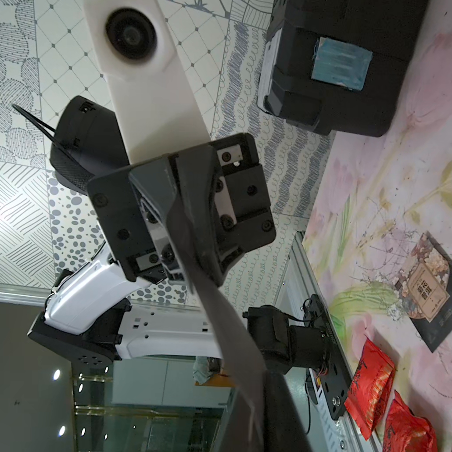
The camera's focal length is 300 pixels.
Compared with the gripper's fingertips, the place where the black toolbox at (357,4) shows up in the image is higher.
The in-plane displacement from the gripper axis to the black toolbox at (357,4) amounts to 11.7 centimetres to the right and 14.8 centimetres up.
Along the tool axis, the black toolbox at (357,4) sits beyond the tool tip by 36.9 centimetres.
